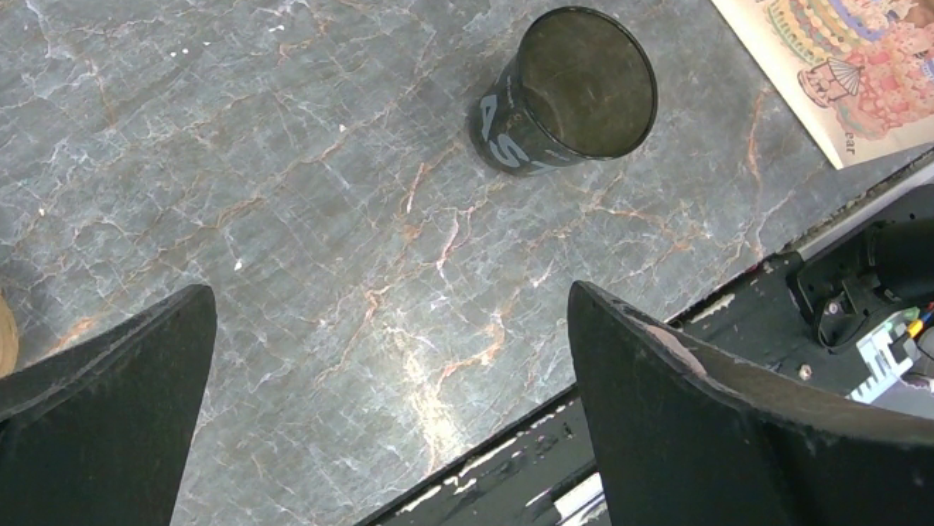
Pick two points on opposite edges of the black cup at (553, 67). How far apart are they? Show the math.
Real span ≈ 8.3 cm
Edges: (543, 14), (573, 162)
Apparent span = √((573 - 543)² + (162 - 14)²) = 151 px
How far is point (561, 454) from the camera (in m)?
0.386
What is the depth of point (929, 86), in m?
0.420
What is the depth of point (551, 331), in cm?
40.1
